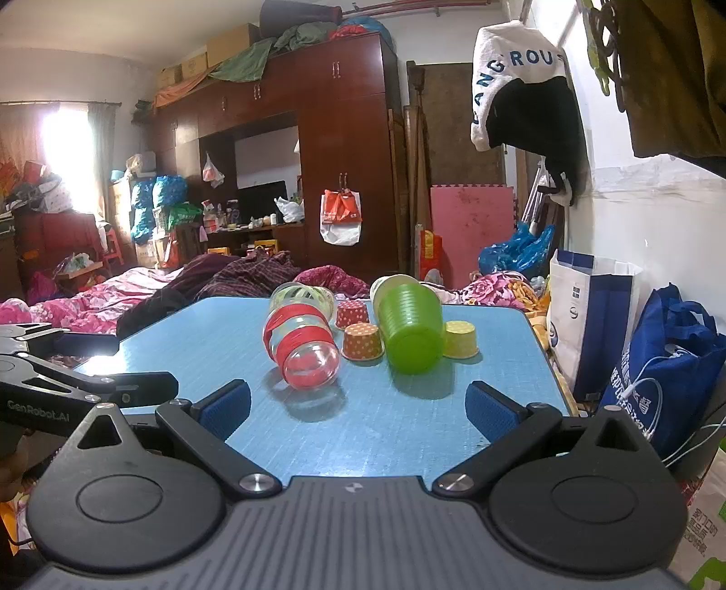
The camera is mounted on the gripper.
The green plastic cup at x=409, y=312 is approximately 62mm in width.
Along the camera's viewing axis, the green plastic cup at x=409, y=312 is 330mm out.
